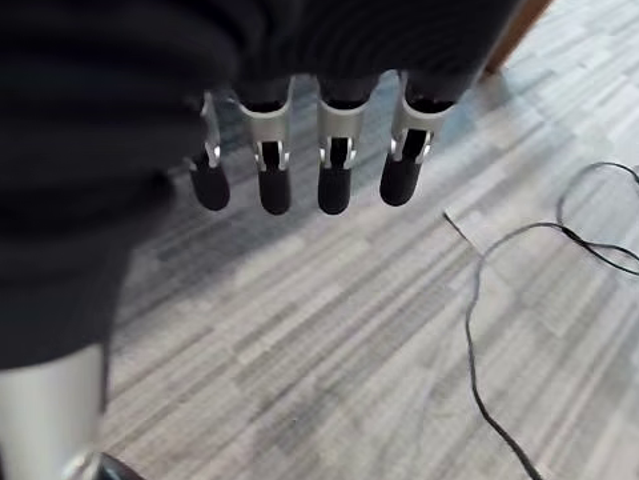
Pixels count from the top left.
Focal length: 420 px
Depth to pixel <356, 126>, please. About 16.3 cm.
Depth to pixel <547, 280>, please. About 79.4 cm.
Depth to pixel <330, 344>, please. About 60.7 cm.
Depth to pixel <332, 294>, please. About 65.8 cm.
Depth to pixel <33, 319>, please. About 6.5 cm.
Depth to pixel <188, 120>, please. About 6.9 cm.
